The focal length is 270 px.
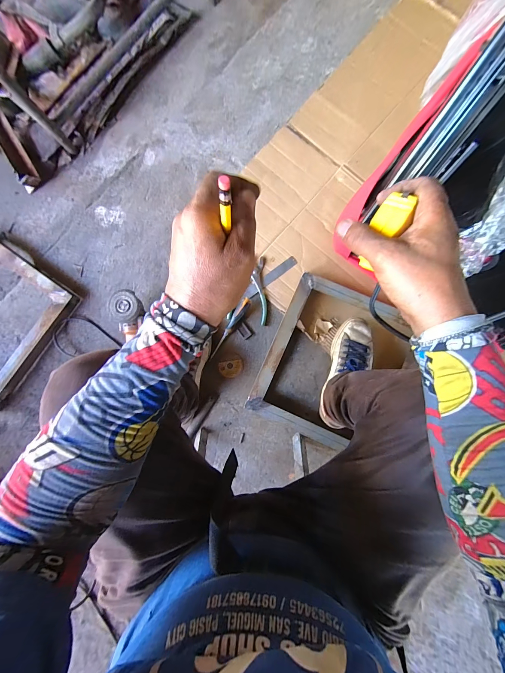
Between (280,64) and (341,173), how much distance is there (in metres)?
0.409

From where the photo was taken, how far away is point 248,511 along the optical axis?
0.379 metres

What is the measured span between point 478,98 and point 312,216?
16.15 inches

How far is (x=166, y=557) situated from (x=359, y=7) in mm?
1444

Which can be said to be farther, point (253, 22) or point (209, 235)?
point (253, 22)

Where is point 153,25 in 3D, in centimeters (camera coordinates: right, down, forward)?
(-29.7, -93.5, 81.8)

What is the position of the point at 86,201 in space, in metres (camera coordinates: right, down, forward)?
(-0.506, -0.413, 0.833)

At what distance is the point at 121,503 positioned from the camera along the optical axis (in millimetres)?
237

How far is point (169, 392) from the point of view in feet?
0.743

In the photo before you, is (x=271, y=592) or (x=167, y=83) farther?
(x=167, y=83)

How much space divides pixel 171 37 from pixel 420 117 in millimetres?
806

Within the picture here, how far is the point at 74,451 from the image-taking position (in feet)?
0.662

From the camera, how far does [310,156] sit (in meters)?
0.801

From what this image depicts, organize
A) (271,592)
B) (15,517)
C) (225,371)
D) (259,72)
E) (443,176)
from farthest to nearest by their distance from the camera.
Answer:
(259,72), (225,371), (443,176), (271,592), (15,517)

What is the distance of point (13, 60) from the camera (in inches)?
29.21

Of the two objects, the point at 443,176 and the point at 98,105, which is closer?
the point at 443,176

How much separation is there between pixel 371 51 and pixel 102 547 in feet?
4.332

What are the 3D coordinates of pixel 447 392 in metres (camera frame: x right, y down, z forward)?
(0.154, 0.044, 0.216)

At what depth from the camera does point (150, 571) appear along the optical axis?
0.311 metres

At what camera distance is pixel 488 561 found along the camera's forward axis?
0.660 feet

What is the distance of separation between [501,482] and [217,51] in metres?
1.233

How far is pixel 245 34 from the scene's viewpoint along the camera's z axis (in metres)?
0.860

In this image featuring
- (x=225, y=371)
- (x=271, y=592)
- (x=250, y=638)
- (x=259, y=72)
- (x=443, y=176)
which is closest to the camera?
(x=250, y=638)
